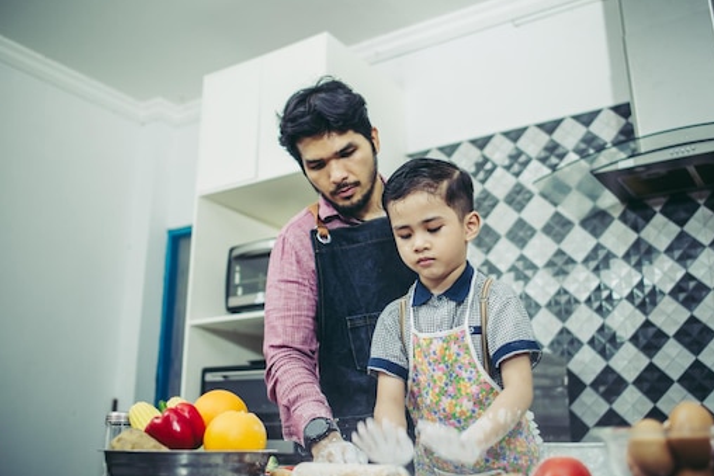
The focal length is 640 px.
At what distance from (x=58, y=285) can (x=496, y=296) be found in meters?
2.54

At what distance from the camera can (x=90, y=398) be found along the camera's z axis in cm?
312

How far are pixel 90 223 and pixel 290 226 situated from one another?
205 centimetres

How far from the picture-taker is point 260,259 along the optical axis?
2.53 m

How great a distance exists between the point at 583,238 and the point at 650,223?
0.74 ft

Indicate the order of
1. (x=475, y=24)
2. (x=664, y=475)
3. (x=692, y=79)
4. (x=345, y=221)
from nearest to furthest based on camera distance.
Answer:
1. (x=664, y=475)
2. (x=345, y=221)
3. (x=692, y=79)
4. (x=475, y=24)

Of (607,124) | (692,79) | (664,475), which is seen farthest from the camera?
(607,124)

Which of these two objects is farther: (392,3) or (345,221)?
(392,3)

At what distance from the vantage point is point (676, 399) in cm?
197

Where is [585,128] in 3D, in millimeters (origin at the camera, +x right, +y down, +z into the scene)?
(852, -409, 2346)

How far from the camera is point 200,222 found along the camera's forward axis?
8.82 ft

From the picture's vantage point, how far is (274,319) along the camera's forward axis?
1.47 m

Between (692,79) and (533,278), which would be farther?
(533,278)

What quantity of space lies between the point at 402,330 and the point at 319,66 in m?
1.47

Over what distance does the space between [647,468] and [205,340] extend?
2196 millimetres

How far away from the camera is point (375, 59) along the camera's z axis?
2978 mm

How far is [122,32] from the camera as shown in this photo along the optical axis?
2921 millimetres

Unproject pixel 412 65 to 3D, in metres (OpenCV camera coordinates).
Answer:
(0.25, -0.78, 2.88)

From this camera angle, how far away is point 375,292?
4.71 ft

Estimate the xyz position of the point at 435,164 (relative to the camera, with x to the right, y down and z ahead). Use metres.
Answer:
(0.15, -0.14, 1.22)

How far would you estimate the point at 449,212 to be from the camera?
117 cm

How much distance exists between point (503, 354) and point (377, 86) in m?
1.80

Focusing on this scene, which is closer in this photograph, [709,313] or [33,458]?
[709,313]
